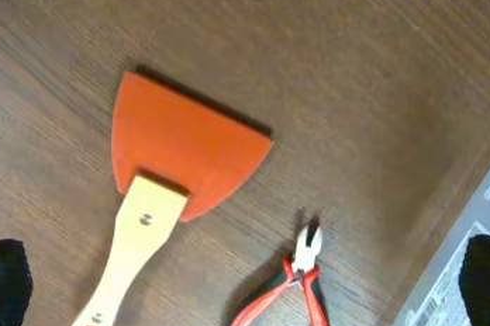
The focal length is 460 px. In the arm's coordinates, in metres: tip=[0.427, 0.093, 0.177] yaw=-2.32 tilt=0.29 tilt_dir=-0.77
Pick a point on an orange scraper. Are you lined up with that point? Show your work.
Orange scraper: at (189, 151)
Spot straight below the gripper: (245, 105)
Error right in the picture ≈ -0.034 m
Error up in the picture ≈ -0.027 m
Picture right, in the arm's axes = (cos(yaw), sin(yaw)) = (cos(-2.32), sin(-2.32)) = (-0.681, -0.732)
Picture up, in the arm's axes = (-sin(yaw), cos(yaw)) = (0.732, -0.681)
Move = error right * picture right + error up * picture up = -0.034 * (-0.681, -0.732) + (-0.027) * (0.732, -0.681) = (0.003, 0.043) m
Goal = tip + move = (0.427, 0.093) + (0.003, 0.043) = (0.430, 0.136) m
Length of the move = sqrt(0.003^2 + 0.043^2) = 0.043 m
Lined up (within 0.02 m)? 0.043 >= 0.02, so no
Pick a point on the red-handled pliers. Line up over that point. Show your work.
Red-handled pliers: at (299, 267)
Spot straight below the gripper: (245, 105)
Error right in the picture ≈ 0.035 m
Error up in the picture ≈ -0.104 m
Picture right, in the arm's axes = (cos(yaw), sin(yaw)) = (cos(-2.32), sin(-2.32)) = (-0.681, -0.732)
Picture up, in the arm's axes = (-sin(yaw), cos(yaw)) = (0.732, -0.681)
Move = error right * picture right + error up * picture up = 0.035 * (-0.681, -0.732) + (-0.104) * (0.732, -0.681) = (-0.100, 0.045) m
Goal = tip + move = (0.427, 0.093) + (-0.100, 0.045) = (0.327, 0.138) m
Length of the move = sqrt((-0.100)^2 + 0.045^2) = 0.110 m
Already lined up (within 0.02 m)? 0.110 >= 0.02, so no
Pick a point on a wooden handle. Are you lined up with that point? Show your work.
Wooden handle: at (152, 205)
Spot straight below the gripper: (245, 105)
Error right in the picture ≈ -0.055 m
Error up in the picture ≈ -0.060 m
Picture right, in the arm's axes = (cos(yaw), sin(yaw)) = (cos(-2.32), sin(-2.32)) = (-0.681, -0.732)
Picture up, in the arm's axes = (-sin(yaw), cos(yaw)) = (0.732, -0.681)
Move = error right * picture right + error up * picture up = -0.055 * (-0.681, -0.732) + (-0.060) * (0.732, -0.681) = (-0.006, 0.081) m
Goal = tip + move = (0.427, 0.093) + (-0.006, 0.081) = (0.421, 0.174) m
Length of the move = sqrt((-0.006)^2 + 0.081^2) = 0.081 m
Lined up (within 0.02 m)? 0.081 >= 0.02, so no
